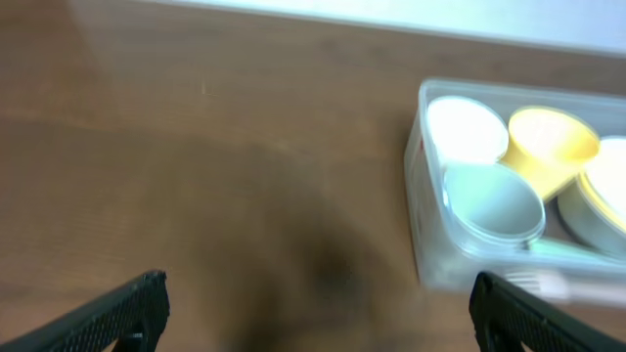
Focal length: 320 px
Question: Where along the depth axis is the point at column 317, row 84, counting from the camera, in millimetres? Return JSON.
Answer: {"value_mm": 464}

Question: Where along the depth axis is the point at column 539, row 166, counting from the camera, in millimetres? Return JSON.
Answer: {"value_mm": 276}

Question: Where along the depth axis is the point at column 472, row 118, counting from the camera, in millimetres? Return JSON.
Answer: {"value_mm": 302}

